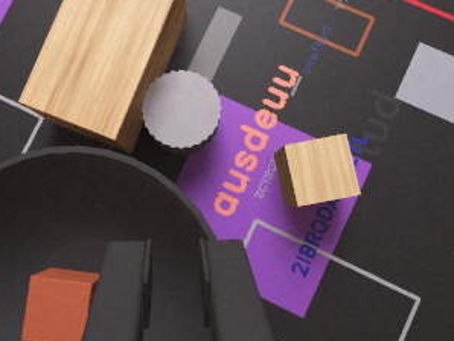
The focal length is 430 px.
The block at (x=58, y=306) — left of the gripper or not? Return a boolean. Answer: true
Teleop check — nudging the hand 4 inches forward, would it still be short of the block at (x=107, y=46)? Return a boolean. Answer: false
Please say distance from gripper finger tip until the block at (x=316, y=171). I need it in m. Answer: 0.094 metres
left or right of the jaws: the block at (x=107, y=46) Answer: left
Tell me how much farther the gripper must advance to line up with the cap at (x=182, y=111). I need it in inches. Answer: 3.3 inches
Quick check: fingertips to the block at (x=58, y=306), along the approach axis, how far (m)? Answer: 0.041 metres
